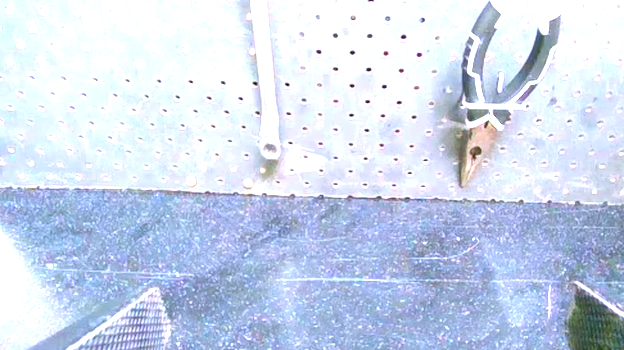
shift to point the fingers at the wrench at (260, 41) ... Left 8.6 centimeters and up 1.4 centimeters.
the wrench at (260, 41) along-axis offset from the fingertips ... 23.4 centimeters.
